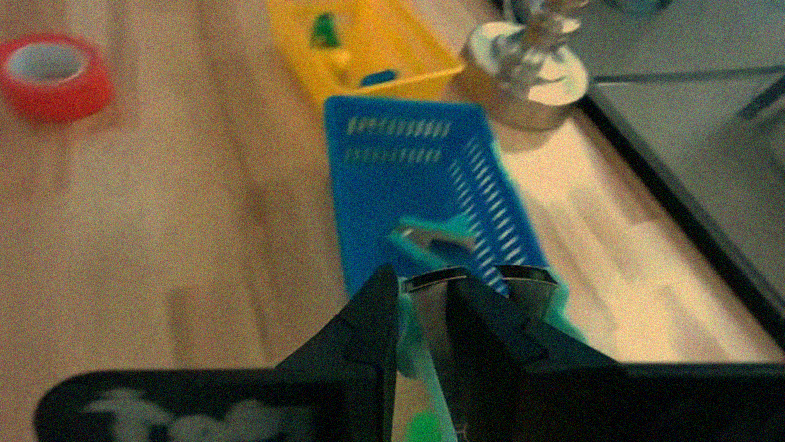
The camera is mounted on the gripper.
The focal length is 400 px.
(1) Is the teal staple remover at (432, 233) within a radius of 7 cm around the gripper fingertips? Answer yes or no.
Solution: no
